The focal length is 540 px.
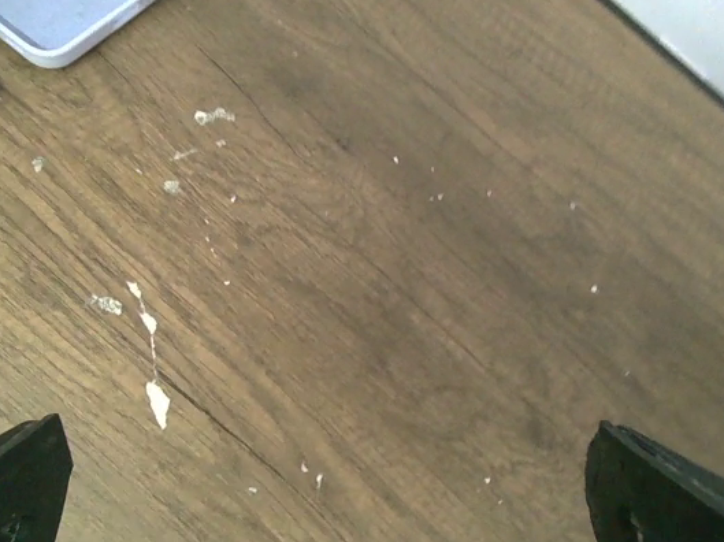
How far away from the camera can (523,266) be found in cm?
31.7

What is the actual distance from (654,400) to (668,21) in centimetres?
30.2

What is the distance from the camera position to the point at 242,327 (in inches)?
10.09

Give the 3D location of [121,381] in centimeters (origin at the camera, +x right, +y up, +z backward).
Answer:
(-10.8, -4.9, -23.2)

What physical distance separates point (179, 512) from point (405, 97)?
25.5 centimetres

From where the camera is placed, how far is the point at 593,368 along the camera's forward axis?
31.2 cm

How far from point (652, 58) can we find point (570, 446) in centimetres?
29.7

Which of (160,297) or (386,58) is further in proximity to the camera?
(386,58)

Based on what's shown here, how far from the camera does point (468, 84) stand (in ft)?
1.132

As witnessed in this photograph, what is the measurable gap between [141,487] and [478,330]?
0.603 feet

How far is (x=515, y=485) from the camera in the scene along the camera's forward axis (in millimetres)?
277

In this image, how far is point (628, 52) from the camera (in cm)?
40.1

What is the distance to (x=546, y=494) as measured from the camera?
28.1 centimetres

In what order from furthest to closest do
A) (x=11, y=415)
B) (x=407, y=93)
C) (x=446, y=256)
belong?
(x=407, y=93), (x=446, y=256), (x=11, y=415)

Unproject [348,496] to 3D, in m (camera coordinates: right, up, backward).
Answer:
(-0.007, -0.105, -0.250)

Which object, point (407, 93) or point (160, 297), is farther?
point (407, 93)

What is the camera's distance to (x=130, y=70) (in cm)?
27.6

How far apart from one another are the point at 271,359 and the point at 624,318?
8.42 inches

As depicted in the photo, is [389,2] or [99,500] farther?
[389,2]

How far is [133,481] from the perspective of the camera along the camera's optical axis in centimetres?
22.3

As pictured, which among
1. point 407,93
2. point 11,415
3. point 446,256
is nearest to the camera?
point 11,415

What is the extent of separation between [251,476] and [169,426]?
43 millimetres

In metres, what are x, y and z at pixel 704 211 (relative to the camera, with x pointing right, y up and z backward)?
(0.233, 0.041, -0.376)
